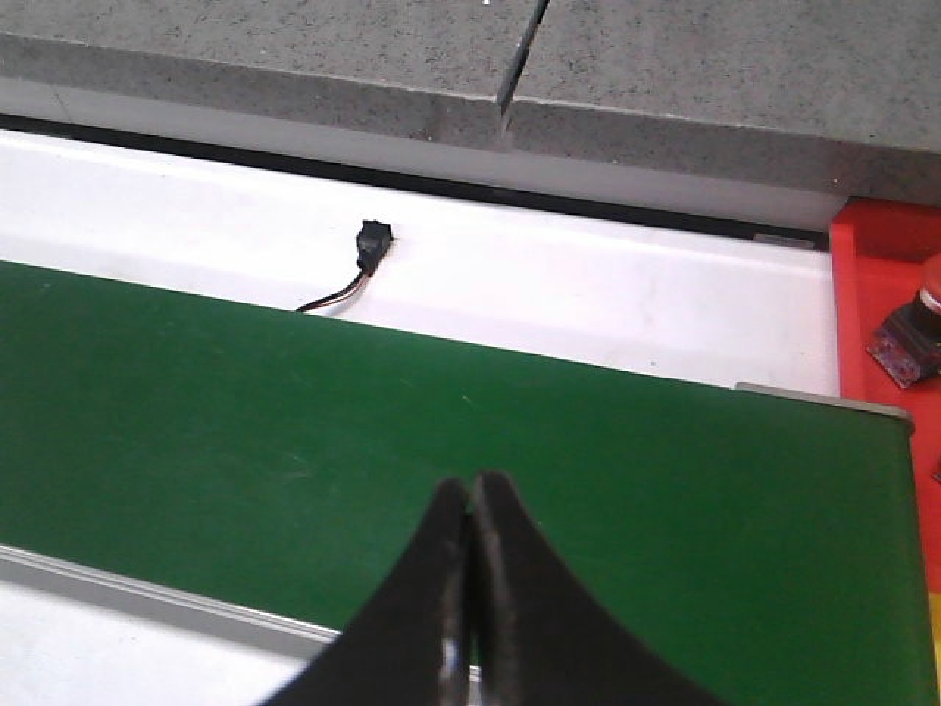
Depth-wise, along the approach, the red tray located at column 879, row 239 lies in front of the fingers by 35.5 centimetres.
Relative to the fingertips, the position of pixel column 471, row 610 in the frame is lower.
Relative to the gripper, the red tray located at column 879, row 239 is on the right.
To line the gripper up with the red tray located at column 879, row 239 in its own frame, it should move 25.4 centimetres to the right and 3.3 centimetres down.
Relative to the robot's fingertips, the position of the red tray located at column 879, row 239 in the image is higher.
